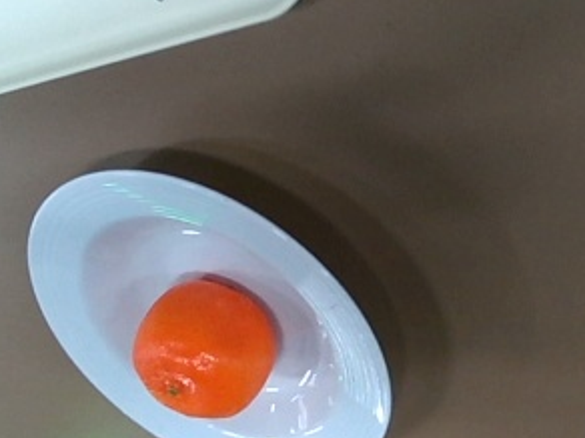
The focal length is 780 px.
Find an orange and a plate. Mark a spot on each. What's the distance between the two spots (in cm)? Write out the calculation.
Orange: pixel (207, 339), depth ≈ 39.2 cm
Plate: pixel (119, 235), depth ≈ 41.1 cm
Offset in the image plane ≈ 7.3 cm
Depth offset = 41.1 − 39.2 = 1.9 cm
Straight-line distance = √(offset in the image plane² + depth offset²) = √(7.3² + 1.9²) = 7.5 cm
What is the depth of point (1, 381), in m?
0.605
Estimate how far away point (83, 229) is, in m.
0.408
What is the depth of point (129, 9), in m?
0.350
